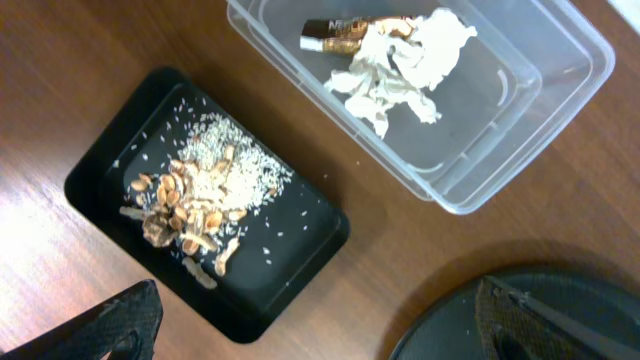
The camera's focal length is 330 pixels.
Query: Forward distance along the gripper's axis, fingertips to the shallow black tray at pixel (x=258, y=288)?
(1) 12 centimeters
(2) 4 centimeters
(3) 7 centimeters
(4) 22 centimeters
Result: 4
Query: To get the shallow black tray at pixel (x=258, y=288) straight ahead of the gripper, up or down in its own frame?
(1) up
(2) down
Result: 2
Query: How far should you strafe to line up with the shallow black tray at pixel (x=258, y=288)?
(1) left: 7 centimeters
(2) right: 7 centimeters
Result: 1
